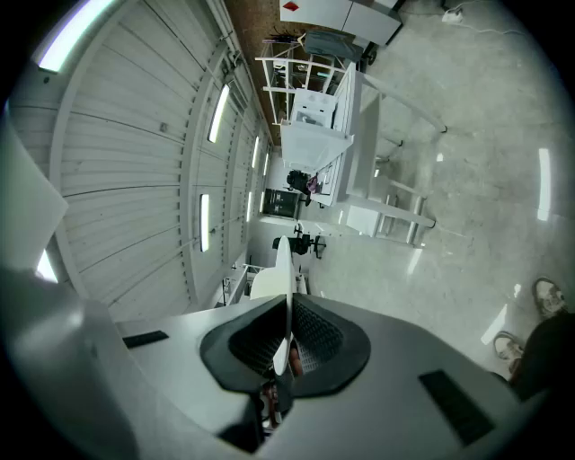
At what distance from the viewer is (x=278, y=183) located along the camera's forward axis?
449.2cm

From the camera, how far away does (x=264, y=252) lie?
4.544m

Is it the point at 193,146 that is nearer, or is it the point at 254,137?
the point at 193,146

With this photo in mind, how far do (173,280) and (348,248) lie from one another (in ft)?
10.374

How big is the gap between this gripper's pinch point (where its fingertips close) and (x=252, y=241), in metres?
4.576

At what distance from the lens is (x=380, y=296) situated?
1.064 m

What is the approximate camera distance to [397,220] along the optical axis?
1.011m

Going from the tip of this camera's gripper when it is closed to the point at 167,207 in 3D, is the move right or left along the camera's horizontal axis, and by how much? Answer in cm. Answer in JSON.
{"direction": "left", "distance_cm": 199.2}

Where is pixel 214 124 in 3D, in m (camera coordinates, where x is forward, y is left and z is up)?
(1.913, 1.369, 1.886)

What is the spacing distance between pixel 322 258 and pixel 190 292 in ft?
10.158

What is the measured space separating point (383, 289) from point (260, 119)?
5.550m

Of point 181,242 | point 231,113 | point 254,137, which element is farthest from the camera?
point 254,137

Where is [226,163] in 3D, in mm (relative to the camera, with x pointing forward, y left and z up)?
(3541, 1843, 1892)

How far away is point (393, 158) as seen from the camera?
1.064 metres

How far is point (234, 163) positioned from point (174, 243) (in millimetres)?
2776

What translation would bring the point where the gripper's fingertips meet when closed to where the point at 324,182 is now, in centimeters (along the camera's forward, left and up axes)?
(62.0, -20.0, 31.0)

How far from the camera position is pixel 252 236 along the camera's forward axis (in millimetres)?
4467

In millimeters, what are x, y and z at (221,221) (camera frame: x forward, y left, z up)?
(3960, 2131, 230)

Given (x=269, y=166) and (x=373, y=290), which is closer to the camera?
(x=373, y=290)

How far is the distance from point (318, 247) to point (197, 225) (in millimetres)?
2824

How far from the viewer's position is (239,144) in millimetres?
3772

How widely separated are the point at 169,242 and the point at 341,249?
114.79 inches

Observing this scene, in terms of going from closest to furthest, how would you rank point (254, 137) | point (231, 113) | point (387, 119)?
point (387, 119)
point (231, 113)
point (254, 137)

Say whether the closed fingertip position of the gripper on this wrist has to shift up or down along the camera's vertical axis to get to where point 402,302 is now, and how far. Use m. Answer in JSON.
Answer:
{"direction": "down", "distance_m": 0.518}

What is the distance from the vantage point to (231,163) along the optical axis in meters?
3.666

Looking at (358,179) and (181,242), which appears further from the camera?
(181,242)

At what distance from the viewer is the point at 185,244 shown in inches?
84.96
